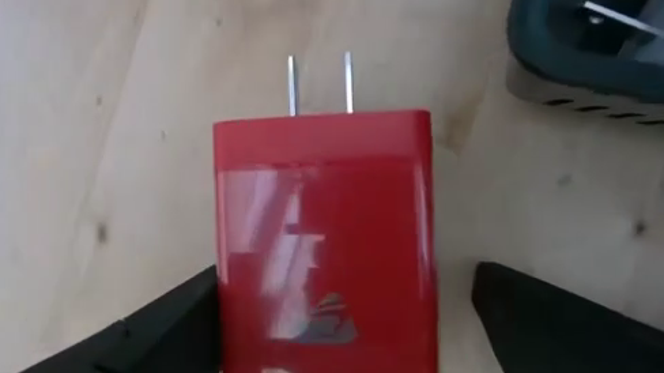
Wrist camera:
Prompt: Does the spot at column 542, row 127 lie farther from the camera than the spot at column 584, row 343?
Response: yes

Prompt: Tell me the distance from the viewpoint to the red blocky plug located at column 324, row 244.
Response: 8.1 cm

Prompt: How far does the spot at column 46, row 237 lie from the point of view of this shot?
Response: 11.2 cm

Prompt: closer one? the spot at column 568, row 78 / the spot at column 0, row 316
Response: the spot at column 568, row 78

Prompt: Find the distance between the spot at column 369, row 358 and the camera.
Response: 7.9 cm

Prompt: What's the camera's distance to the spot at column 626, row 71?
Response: 7.6 cm

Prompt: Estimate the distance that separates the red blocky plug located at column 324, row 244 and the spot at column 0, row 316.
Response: 9.6 cm

